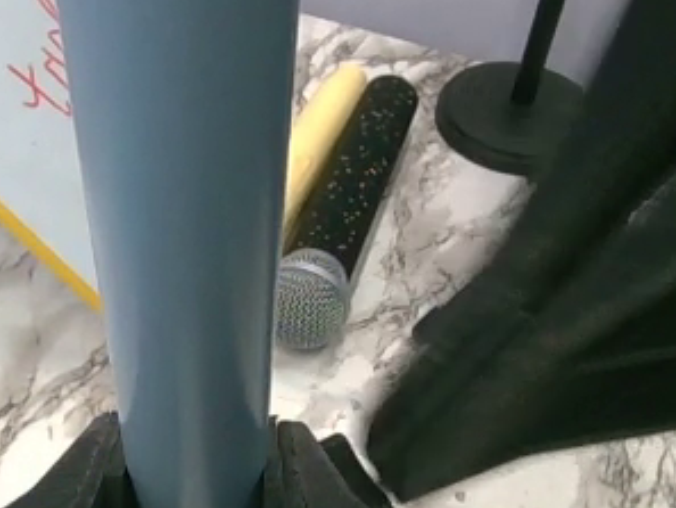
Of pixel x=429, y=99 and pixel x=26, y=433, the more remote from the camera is pixel x=429, y=99.
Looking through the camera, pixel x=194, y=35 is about 66 mm away.
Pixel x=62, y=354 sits 475 mm from the camera.
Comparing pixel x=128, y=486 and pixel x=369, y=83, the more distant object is pixel x=369, y=83.
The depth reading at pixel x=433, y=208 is 587 mm.
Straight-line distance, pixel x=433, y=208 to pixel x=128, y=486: 482 mm.
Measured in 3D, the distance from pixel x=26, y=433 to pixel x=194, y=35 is 416 mm.
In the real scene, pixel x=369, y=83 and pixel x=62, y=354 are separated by 284 mm, point to point.
